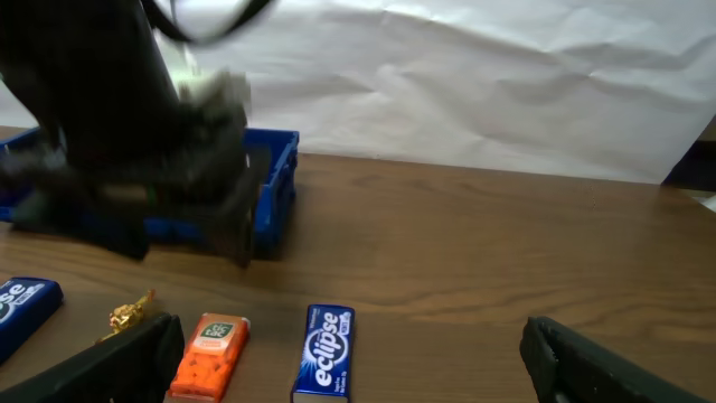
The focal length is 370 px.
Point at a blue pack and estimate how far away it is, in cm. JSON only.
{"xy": [321, 380], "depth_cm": 24.3}
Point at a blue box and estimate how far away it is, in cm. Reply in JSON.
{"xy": [165, 230], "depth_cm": 36.1}
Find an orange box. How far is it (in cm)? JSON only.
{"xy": [219, 336], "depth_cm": 27.0}
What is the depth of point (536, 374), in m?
0.093
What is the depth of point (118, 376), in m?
0.070
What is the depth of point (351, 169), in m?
0.579
